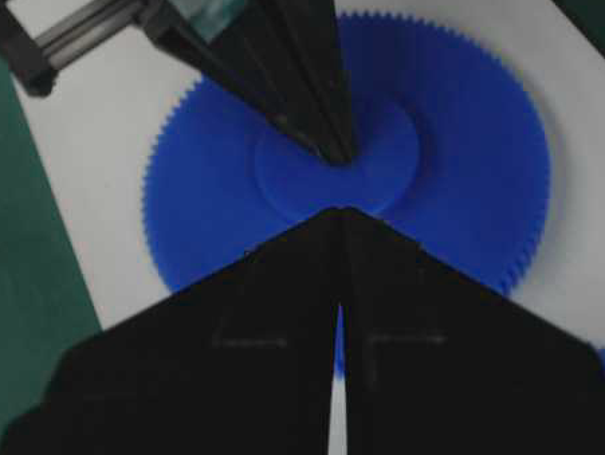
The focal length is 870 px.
Q1. Is point (498, 144) less than 50 centimetres away from where the picture was taken? (yes/no)
A1. yes

Q2. Nearer to camera: point (109, 243), or point (160, 430)?
A2. point (160, 430)

Q3. delta depth point (483, 11) vs point (600, 214)?
A3. 5 centimetres

